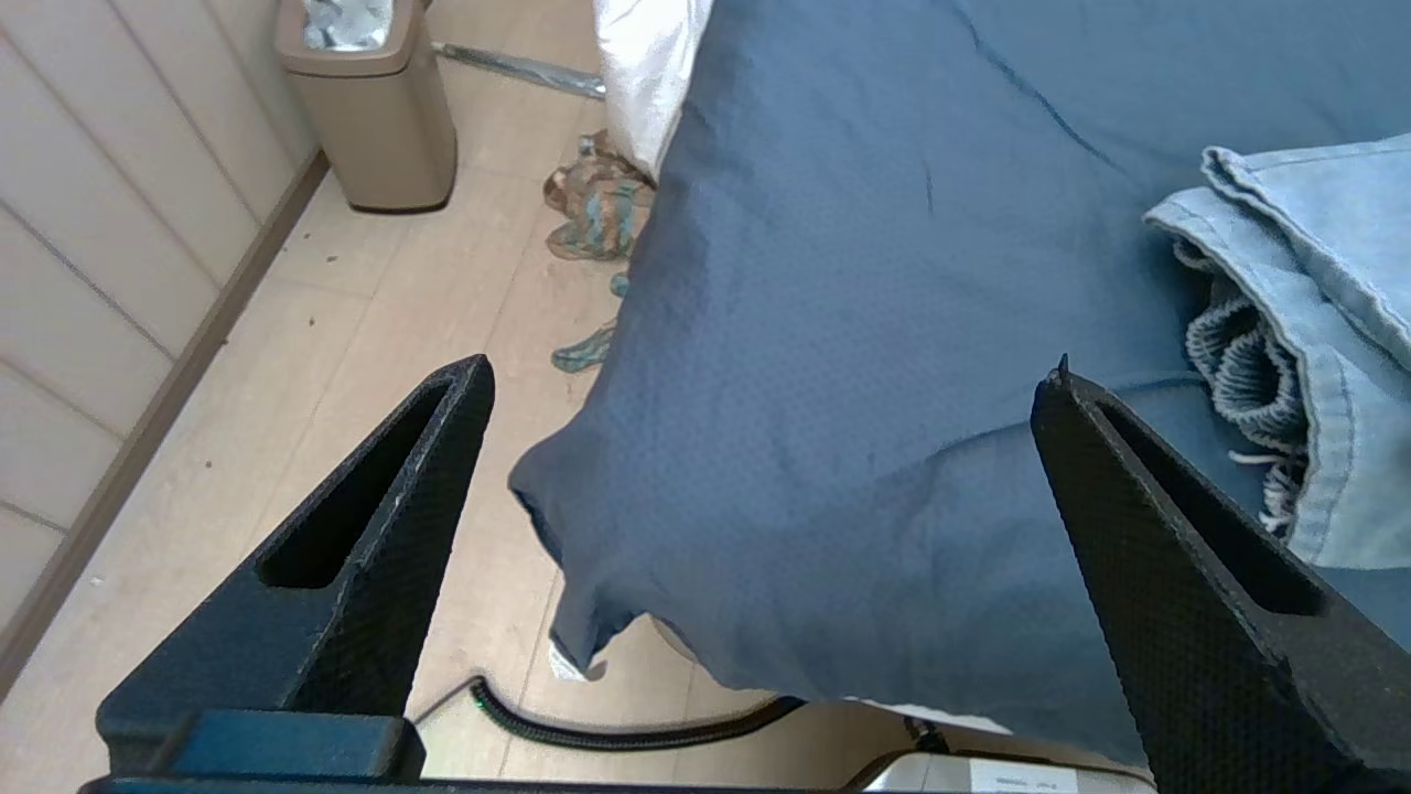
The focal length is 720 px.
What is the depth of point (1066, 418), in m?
0.114
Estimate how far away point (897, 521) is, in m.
0.378
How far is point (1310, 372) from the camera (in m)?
0.377
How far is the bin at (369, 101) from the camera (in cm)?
104.3
